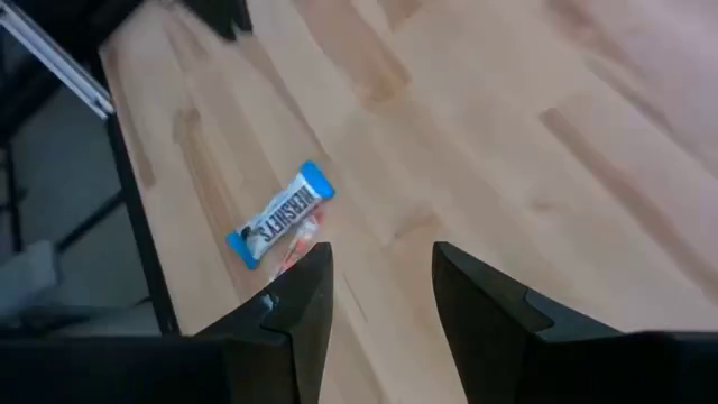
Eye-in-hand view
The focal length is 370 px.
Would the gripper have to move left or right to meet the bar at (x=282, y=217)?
left

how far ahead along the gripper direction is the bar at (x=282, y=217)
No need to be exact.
16 cm

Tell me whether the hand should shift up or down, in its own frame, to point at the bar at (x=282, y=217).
down

